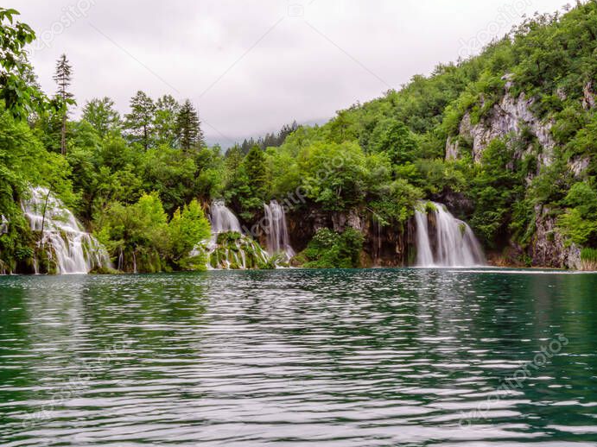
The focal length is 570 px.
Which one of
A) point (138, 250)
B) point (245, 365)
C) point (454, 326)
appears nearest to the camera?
point (245, 365)

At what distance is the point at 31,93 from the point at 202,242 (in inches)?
2627

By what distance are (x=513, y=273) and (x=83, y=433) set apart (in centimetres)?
5804

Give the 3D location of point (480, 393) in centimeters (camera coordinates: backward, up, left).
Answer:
(-952, -280, -298)

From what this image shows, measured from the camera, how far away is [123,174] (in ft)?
248

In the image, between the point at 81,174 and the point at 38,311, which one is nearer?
the point at 38,311

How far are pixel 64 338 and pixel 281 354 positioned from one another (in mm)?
6077

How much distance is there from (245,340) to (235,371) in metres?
4.06

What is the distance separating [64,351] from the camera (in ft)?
41.6

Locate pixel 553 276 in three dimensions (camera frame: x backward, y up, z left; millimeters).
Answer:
(-51832, -4729, -22266)

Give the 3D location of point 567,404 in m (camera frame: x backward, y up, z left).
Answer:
(-8.93, -2.77, -4.07)

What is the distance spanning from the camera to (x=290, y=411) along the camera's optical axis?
8.13 m

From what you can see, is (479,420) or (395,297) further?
(395,297)

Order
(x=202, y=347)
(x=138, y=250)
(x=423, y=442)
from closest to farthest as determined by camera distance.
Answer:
(x=423, y=442) → (x=202, y=347) → (x=138, y=250)

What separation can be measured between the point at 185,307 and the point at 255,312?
342 centimetres

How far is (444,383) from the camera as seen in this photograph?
10150mm

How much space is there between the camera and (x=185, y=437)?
684 cm

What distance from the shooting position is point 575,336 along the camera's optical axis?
16.0 m

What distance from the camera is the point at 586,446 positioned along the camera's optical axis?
690 cm

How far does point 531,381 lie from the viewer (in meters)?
10.4

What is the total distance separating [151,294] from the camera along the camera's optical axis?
98.8 feet

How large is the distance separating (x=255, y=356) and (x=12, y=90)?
26.4ft

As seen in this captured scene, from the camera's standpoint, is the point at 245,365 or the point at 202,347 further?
the point at 202,347
